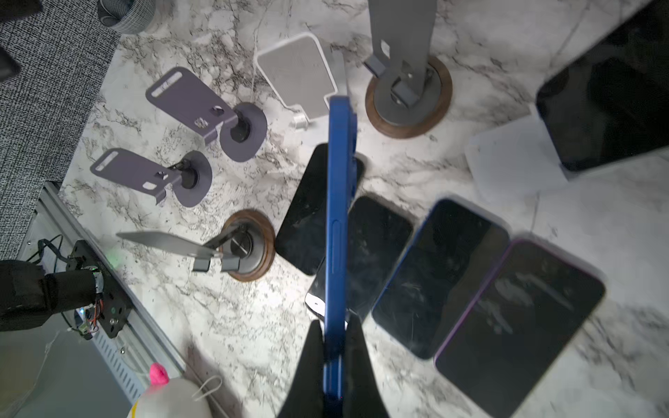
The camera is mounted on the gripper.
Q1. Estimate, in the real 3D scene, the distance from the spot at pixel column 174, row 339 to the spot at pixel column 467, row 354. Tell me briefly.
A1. Around 402 mm.

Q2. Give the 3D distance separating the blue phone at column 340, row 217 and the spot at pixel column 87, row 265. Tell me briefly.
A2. Looks like 595 mm.

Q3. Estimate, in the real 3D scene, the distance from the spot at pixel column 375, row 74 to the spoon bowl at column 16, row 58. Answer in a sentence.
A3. I can't answer that: there isn't a spoon bowl in the photo.

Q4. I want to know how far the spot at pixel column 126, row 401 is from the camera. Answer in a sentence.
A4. Its depth is about 386 mm.

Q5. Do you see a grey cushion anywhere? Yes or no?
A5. no

